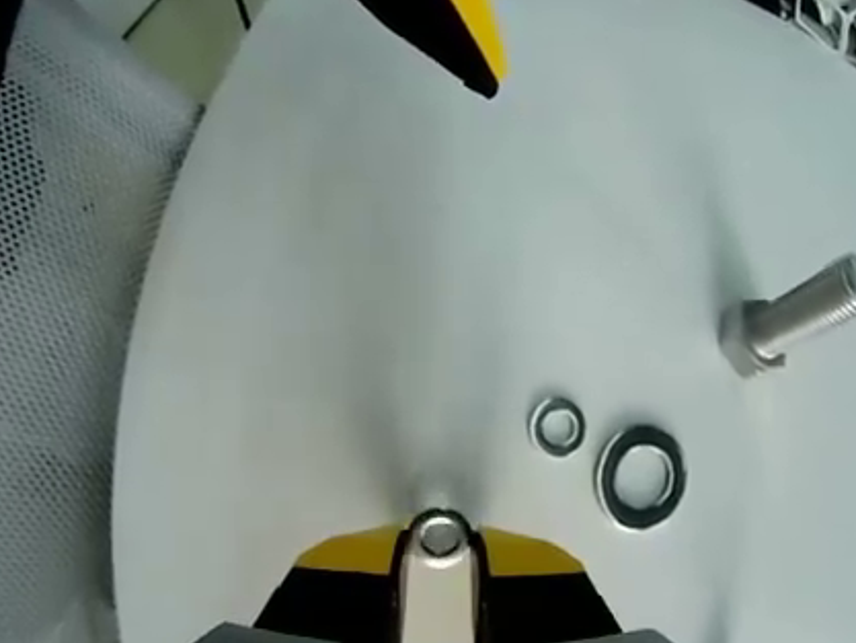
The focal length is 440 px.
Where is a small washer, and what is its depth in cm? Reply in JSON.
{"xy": [557, 426], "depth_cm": 13.3}
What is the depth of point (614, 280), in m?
0.149
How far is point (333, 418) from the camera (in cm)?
13.5
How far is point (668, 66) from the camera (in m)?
0.195
